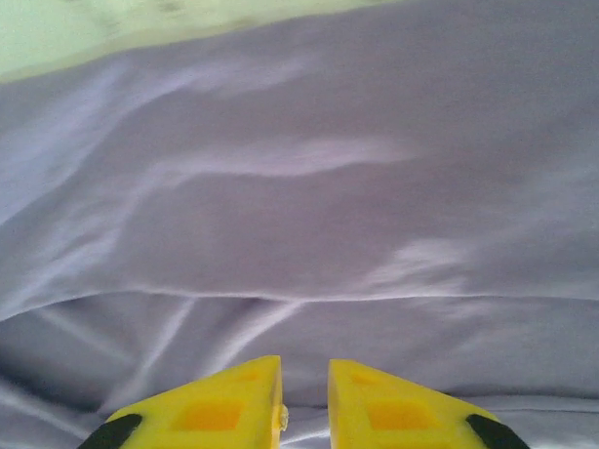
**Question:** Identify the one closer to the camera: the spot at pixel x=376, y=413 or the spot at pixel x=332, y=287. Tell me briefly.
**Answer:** the spot at pixel x=376, y=413

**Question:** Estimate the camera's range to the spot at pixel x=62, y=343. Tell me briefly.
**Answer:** About 7.9 inches from the camera.

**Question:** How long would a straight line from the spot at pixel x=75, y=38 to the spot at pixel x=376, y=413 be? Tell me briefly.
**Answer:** It's about 6.5 inches.

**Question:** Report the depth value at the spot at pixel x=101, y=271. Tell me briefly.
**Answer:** 7.1 inches.

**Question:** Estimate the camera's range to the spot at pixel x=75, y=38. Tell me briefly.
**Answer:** About 5.8 inches.

